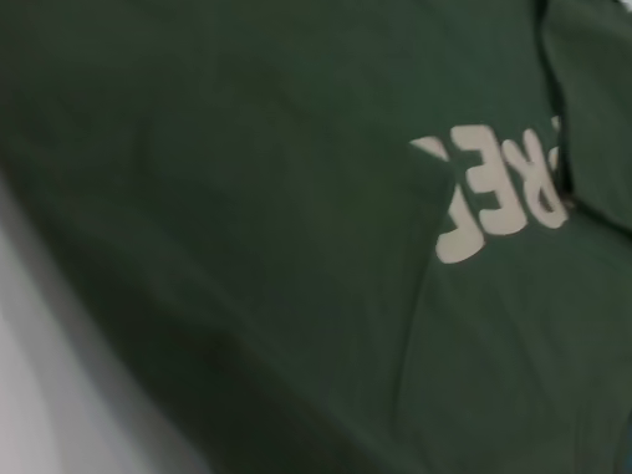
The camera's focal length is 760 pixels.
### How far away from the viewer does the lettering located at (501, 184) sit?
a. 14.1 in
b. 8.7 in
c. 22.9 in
a

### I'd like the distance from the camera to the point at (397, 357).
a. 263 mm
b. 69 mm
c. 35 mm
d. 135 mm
a

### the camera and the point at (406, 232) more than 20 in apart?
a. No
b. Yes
a

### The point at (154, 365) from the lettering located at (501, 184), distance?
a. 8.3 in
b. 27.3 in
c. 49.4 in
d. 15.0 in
a

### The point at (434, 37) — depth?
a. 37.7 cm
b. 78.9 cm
a

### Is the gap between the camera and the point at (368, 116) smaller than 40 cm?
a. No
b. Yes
b

